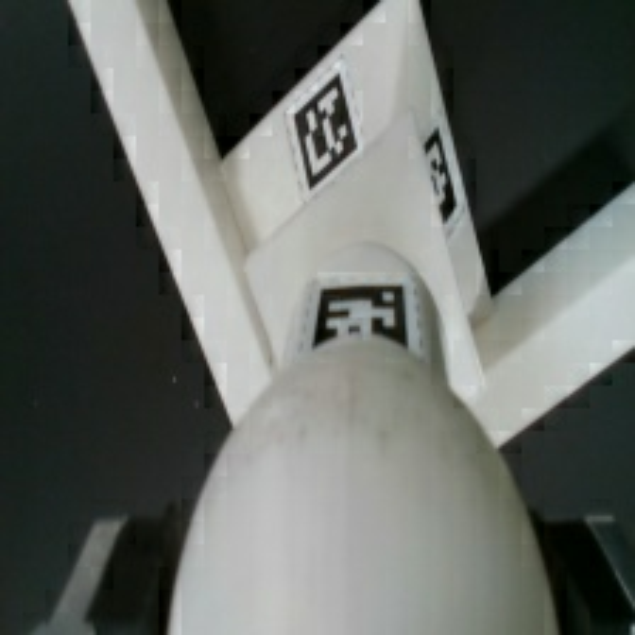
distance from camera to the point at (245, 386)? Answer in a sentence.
The point at (245, 386) has a depth from the camera of 17.9cm.

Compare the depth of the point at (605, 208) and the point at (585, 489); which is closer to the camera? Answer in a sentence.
Between the point at (605, 208) and the point at (585, 489), the one that comes first in depth is the point at (605, 208).

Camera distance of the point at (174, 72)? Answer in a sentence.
Seen from the camera, the point at (174, 72) lies at a depth of 16.8cm.

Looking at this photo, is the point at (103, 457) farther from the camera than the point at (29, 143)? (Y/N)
Y

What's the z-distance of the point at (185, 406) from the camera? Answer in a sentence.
The depth of the point at (185, 406) is 21.7cm.

